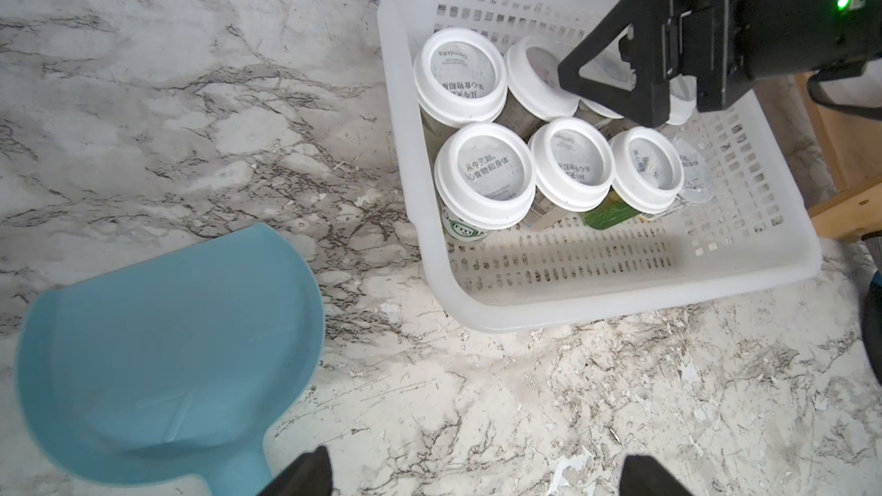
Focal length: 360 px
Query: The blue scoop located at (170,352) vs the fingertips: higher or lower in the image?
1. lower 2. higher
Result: 2. higher
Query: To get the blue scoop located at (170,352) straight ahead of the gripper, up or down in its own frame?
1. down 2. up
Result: 1. down
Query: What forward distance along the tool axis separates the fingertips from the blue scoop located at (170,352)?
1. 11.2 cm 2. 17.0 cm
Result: 1. 11.2 cm
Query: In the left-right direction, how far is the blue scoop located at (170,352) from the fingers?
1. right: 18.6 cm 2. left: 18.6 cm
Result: 2. left: 18.6 cm
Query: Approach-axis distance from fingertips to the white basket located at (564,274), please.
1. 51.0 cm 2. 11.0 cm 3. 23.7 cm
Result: 3. 23.7 cm
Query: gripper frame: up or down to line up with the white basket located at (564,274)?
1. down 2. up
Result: 1. down
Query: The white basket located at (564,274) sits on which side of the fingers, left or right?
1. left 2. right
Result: 2. right
